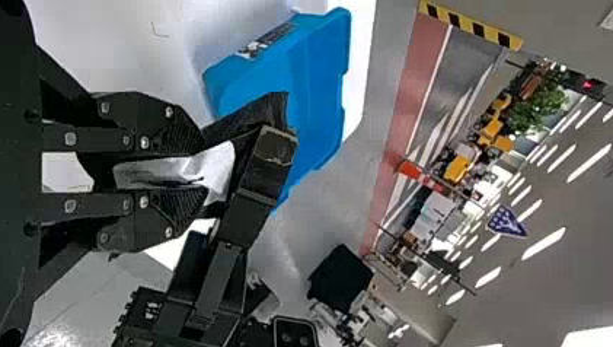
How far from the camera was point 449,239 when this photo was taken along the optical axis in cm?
815.1

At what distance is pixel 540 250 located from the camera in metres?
4.911

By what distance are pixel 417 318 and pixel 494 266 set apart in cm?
187.1

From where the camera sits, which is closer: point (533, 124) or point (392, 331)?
point (392, 331)

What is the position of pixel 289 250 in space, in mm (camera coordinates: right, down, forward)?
(-194, 842, 3474)

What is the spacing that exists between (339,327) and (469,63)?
484.3 cm

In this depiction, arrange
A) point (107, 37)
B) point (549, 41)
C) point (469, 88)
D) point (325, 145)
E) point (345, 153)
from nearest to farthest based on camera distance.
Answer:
point (107, 37) < point (325, 145) < point (549, 41) < point (345, 153) < point (469, 88)

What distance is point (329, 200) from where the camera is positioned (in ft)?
11.674

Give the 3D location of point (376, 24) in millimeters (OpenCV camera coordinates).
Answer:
(485, -1041, 2180)

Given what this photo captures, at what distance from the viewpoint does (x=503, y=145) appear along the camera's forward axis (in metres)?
8.589

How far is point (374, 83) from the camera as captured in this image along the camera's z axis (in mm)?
2710

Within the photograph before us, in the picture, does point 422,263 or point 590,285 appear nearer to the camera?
point 590,285

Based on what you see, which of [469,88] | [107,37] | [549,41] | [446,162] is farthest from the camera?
[446,162]

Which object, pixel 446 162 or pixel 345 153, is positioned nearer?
pixel 345 153

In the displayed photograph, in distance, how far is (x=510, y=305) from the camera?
457.5 cm

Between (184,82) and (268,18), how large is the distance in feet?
0.477

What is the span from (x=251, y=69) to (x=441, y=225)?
832.6cm

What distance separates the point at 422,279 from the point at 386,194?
3624 millimetres

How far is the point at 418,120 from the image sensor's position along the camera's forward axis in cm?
430.8

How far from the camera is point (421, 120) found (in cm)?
442.9

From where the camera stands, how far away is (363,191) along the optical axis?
4.285 m

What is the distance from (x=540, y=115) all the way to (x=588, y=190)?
428.0 cm

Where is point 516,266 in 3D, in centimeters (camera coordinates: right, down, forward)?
(354.3, 156.7, 529.2)
